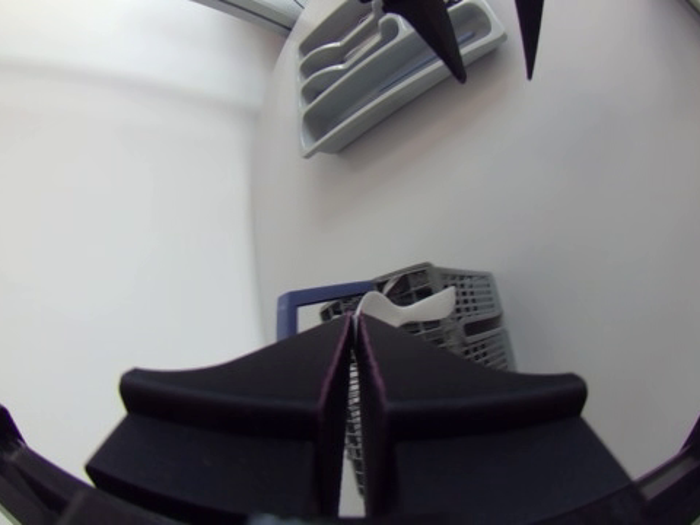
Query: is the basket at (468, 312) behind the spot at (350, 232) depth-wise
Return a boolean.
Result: False
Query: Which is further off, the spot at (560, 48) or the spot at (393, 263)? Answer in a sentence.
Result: The spot at (393, 263) sits farther back.
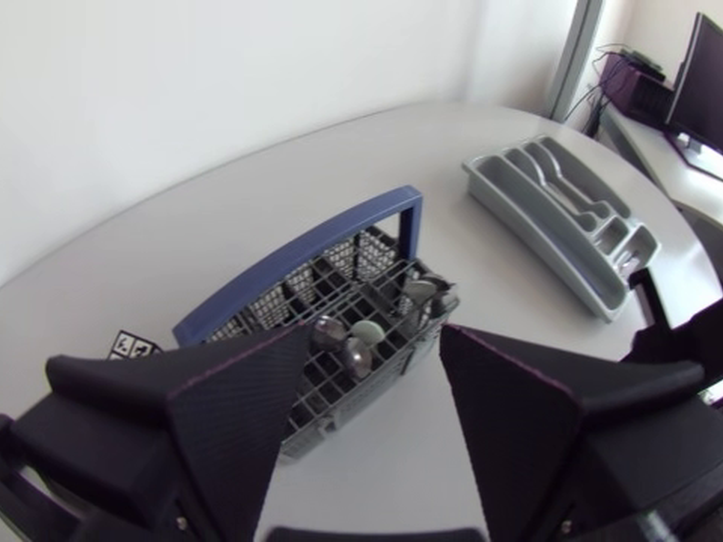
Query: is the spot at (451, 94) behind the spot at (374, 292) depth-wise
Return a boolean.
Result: True
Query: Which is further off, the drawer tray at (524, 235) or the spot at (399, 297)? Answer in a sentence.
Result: The drawer tray at (524, 235) sits farther back.
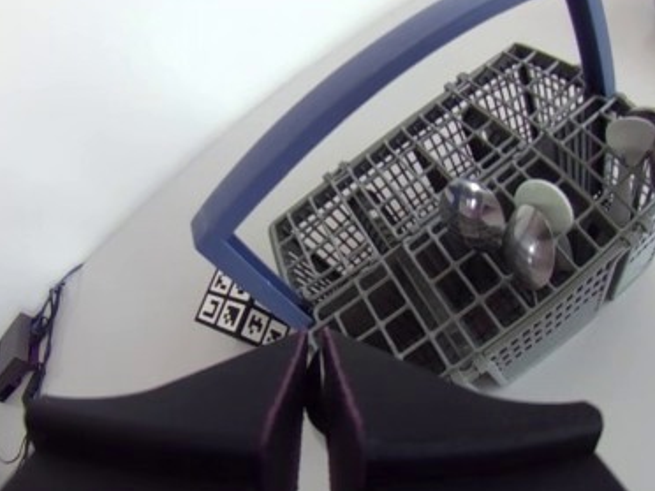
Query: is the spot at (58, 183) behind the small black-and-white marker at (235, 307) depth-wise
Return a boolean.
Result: True
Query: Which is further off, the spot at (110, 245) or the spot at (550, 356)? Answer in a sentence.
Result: The spot at (110, 245) sits farther back.
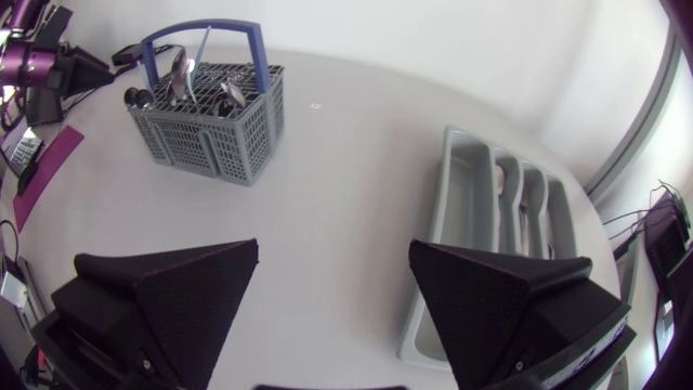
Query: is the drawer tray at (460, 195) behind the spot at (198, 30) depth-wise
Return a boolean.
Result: False
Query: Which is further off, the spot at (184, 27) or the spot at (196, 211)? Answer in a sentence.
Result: The spot at (196, 211) sits farther back.
